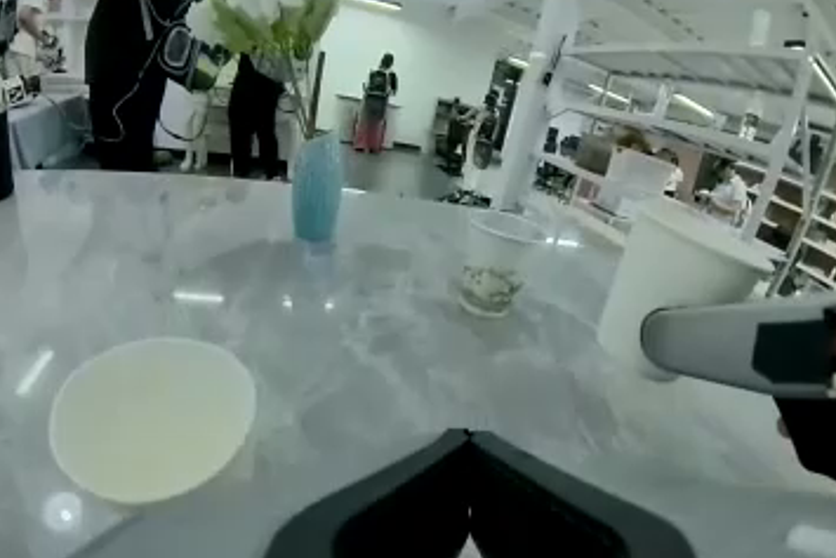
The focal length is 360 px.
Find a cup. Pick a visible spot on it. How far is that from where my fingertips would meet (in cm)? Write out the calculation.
Where the fingertips would meet: at (495, 420), depth ~ 11.0 cm
Cup: at (500, 238), depth ~ 29.9 cm
Ahead = object depth - fingertip depth = 29.9 - 11.0 = 18.9 cm
Right of the fingertips ~ 1.7 cm
Down from the fingertips ~ -6.8 cm
Straight-line distance = sqrt(ahead**2 + right**2 + down**2) = sqrt(18.9**2 + 1.7**2 + (-6.8)**2) = 20.2 cm
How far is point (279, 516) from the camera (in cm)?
12.9
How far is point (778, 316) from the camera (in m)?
0.092
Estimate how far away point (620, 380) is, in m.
0.293
